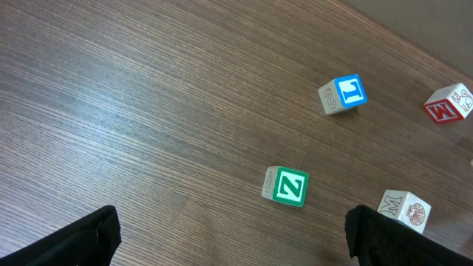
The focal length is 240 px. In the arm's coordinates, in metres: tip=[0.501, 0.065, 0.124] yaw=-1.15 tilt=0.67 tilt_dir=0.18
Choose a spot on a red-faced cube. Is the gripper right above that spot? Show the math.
Red-faced cube: at (447, 106)
Where the gripper would land: (210, 196)
Gap right in the picture ≈ 0.262 m
Gap up in the picture ≈ 0.098 m
Picture right, in the arm's axes = (cos(yaw), sin(yaw)) = (cos(-1.15), sin(-1.15)) = (0.408, -0.913)
Picture up, in the arm's axes = (-sin(yaw), cos(yaw)) = (0.913, 0.408)
Move = gap right × picture right + gap up × picture up = 0.262 × (0.408, -0.913) + 0.098 × (0.913, 0.408) = (0.196, -0.199) m
Target = tip + move = (0.501, 0.065) + (0.196, -0.199) = (0.697, -0.134) m
Length of the move = √(0.196² + (-0.199)²) = 0.279 m
Lined up (within 0.02 m)? 0.279 ≥ 0.02, so no
